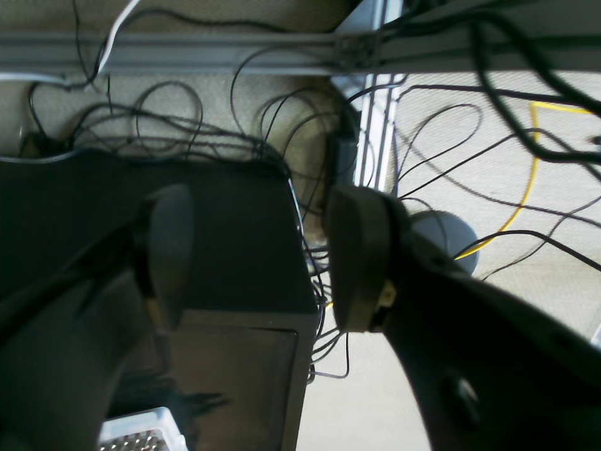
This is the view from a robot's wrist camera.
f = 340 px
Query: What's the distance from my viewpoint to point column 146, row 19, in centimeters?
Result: Around 46.7 cm.
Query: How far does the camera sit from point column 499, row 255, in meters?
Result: About 0.644 m from the camera.
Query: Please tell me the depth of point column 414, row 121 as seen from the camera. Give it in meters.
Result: About 0.548 m.
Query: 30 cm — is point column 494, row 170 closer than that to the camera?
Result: No
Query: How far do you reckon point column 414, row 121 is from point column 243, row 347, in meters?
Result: Roughly 0.441 m.
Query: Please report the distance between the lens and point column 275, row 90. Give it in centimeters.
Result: It's 50.9 cm away.
